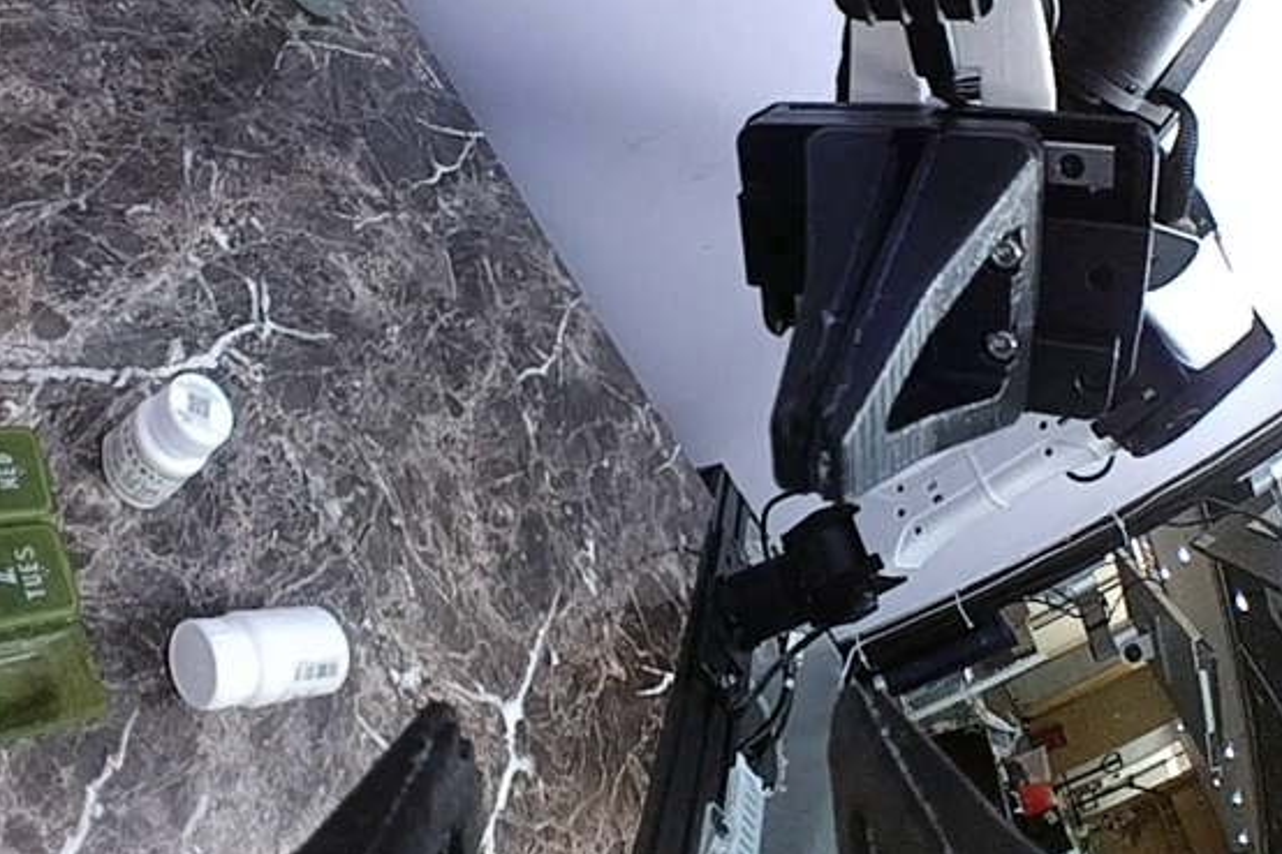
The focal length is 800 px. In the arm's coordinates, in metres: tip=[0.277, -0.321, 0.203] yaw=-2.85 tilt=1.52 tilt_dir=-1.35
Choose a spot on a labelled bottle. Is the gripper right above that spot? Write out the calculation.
Labelled bottle: pixel (174, 431)
Where the gripper would land: (75, 851)
Gap right in the image ≈ -0.047 m, ignoring height (the point only appears right of the landing spot because of the viewpoint)
Gap up in the image ≈ 0.113 m
Image right, in the arm's axes = (cos(yaw), sin(yaw)) = (cos(-2.85), sin(-2.85)) = (-0.958, -0.287)
Image up, in the arm's axes = (-sin(yaw), cos(yaw)) = (0.287, -0.958)
Move = gap right × image right + gap up × image up = -0.047 × (-0.958, -0.287) + 0.113 × (0.287, -0.958) = (0.077, -0.095) m
Goal = tip + move = (0.277, -0.321) + (0.077, -0.095) = (0.354, -0.416) m
Length of the move = √(0.077² + (-0.095)²) = 0.122 m
Lined up (within 0.02 m)? 0.122 ≥ 0.02, so no
